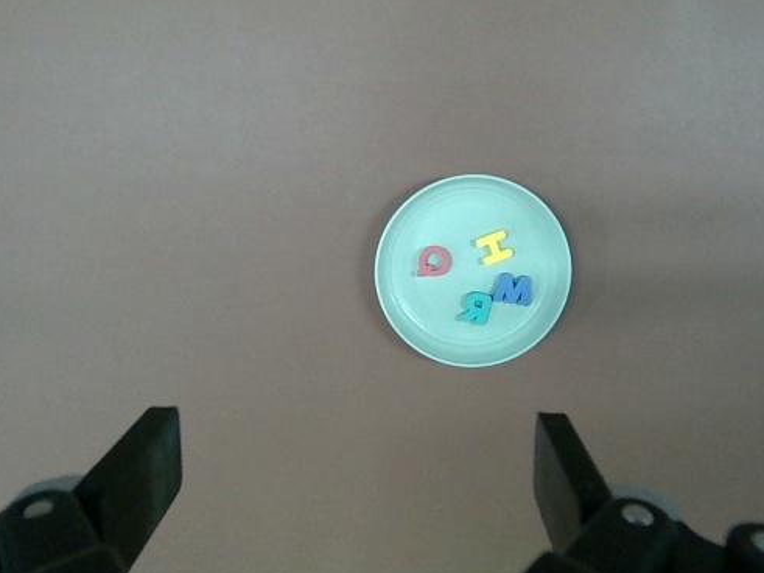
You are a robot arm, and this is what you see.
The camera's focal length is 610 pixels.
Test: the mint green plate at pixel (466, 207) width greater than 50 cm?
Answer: no
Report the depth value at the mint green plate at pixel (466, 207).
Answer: about 62.8 cm
